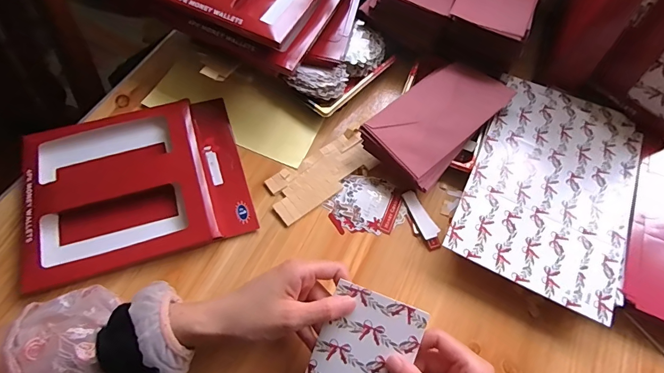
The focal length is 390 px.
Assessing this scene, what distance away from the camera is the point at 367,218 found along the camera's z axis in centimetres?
44.6

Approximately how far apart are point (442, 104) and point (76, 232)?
440mm

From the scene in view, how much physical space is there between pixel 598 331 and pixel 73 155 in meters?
0.606

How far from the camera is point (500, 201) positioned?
1.438ft

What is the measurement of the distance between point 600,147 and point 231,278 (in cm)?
46.2

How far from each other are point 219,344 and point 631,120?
1.845 ft

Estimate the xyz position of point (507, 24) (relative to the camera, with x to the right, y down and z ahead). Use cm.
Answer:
(21.3, -19.7, 48.2)

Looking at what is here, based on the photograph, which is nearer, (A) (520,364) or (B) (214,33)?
(A) (520,364)

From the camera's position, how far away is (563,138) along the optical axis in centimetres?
48.3

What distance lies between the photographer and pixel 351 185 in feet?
1.523

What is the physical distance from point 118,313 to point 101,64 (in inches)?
37.66

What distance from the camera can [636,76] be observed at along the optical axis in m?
0.483

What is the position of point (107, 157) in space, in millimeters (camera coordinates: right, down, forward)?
(-267, -35, 458)

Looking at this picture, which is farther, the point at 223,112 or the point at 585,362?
the point at 223,112

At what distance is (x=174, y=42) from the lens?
520mm

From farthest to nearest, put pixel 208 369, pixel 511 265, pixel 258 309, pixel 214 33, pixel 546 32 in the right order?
pixel 546 32
pixel 214 33
pixel 511 265
pixel 208 369
pixel 258 309

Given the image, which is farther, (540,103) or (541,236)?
(540,103)

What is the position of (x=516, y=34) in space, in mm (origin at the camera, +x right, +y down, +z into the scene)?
(220, -182, 474)

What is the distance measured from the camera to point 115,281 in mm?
393

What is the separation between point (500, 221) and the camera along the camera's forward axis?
427 mm

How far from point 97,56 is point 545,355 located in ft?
3.868

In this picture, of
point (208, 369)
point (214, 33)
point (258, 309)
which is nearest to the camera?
point (258, 309)

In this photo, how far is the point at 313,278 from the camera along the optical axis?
346mm
